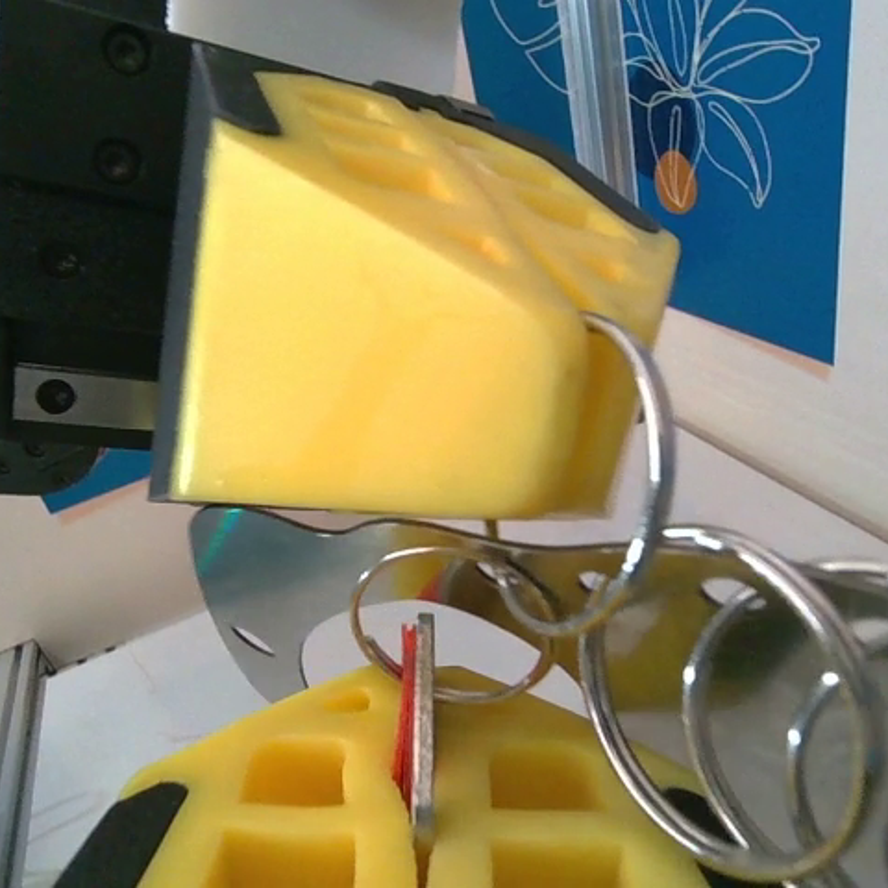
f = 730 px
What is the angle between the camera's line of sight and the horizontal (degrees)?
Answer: 30 degrees.
